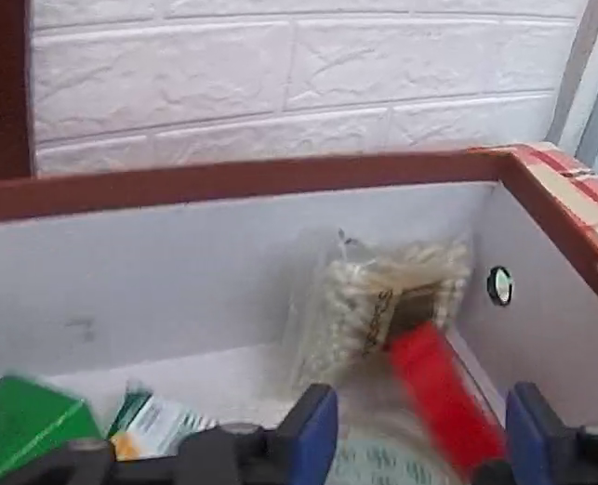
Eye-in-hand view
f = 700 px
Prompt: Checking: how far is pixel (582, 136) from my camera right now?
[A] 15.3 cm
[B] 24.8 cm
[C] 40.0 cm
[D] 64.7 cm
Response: [D]

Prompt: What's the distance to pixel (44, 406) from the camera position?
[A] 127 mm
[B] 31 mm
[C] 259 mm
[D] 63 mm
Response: [C]

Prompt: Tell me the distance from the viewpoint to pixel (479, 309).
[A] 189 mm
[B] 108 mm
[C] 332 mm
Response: [C]

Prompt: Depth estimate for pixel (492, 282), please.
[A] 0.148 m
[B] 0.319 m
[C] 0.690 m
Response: [B]

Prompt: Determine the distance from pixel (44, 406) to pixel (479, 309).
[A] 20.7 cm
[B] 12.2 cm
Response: [A]

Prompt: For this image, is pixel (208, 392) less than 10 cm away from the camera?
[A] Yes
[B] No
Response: [B]

